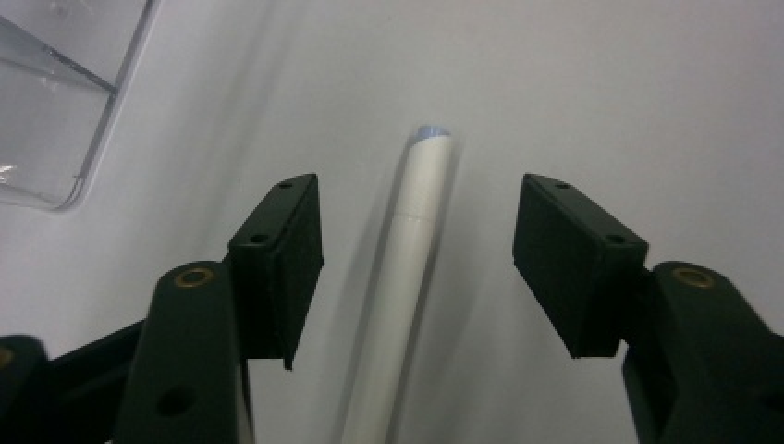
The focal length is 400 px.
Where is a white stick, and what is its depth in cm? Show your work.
Position in the image: (413, 226)
Edges: (378, 283), (418, 292)
Apparent size = √((418 − 378)² + (292 − 283)²) = 41 px
Real size ≈ 1.2 cm
Depth = focal length × real size / apparent size = 400 × 1.2 / 41 = 11.7 cm
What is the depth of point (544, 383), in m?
0.122
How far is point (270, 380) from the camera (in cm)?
12.3
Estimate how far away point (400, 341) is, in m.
0.115
